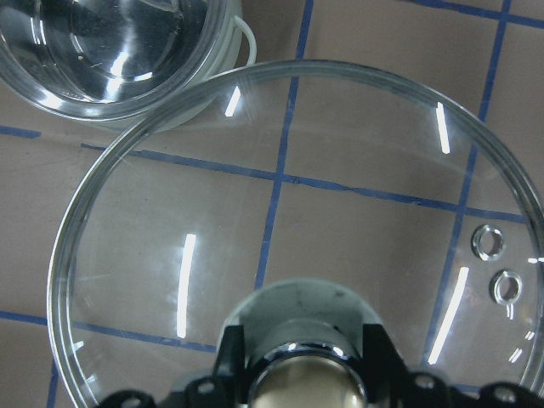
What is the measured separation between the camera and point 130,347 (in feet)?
1.488

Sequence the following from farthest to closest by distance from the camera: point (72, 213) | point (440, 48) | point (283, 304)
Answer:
point (440, 48)
point (72, 213)
point (283, 304)

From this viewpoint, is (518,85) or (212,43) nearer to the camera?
(212,43)

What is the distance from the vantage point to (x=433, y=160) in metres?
0.484

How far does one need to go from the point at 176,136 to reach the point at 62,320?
1.003ft

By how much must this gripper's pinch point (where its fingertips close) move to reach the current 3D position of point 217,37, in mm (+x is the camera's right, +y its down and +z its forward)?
(-64, -206, 191)

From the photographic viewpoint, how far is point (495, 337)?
0.468m

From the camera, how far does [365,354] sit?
0.143m

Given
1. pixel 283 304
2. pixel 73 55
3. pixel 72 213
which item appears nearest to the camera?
pixel 283 304

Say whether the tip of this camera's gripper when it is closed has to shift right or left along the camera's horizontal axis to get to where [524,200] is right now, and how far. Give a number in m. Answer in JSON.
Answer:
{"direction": "right", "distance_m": 0.112}

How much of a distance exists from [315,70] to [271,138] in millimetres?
287

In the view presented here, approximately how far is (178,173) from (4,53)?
0.651 ft

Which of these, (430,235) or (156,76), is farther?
(430,235)

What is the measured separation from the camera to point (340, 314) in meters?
0.151

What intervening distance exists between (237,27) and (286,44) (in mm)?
114

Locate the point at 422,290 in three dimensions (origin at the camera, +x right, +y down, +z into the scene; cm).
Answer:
(18.7, 11.5, 50.8)

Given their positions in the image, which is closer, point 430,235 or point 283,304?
point 283,304

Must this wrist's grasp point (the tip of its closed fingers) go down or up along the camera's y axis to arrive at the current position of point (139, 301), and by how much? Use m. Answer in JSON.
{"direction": "down", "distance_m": 0.056}

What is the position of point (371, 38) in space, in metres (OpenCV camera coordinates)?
(0.115, -0.198, 0.476)

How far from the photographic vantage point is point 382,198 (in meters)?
0.496

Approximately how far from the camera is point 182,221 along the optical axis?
461 mm

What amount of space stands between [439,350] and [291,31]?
442 millimetres

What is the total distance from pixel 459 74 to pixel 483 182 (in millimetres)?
136

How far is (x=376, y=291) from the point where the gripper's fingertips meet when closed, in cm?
37.2

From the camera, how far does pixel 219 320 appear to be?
1.526 ft

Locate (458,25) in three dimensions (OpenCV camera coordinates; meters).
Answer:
(0.220, -0.213, 0.474)

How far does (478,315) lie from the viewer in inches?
19.03
